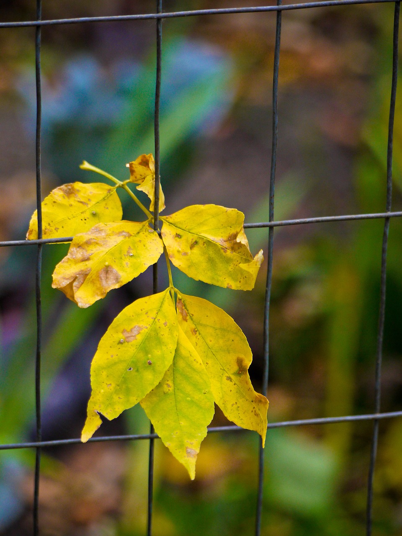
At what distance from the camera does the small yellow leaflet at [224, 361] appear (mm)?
It's 421 mm away.
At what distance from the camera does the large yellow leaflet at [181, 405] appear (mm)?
It's 414 mm away.
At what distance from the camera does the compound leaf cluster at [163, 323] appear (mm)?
It's 406 mm away.
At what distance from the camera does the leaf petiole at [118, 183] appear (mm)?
It's 419 mm away.
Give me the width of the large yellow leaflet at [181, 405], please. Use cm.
About 3.4 cm across.
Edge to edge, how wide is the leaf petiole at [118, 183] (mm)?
Looks like 2 mm.
